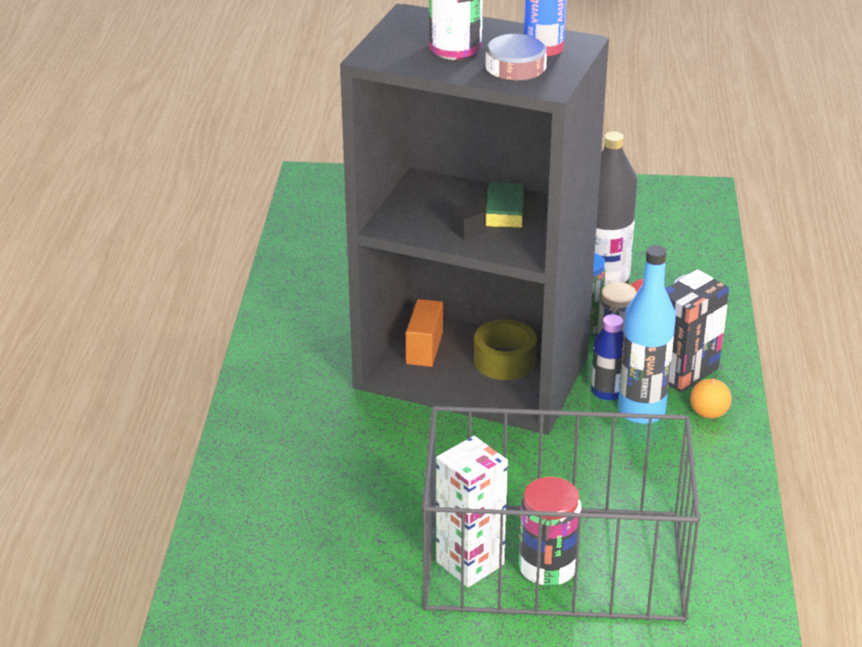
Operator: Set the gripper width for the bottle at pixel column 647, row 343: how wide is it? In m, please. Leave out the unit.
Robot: 0.07
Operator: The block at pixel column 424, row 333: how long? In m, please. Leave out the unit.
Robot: 0.11
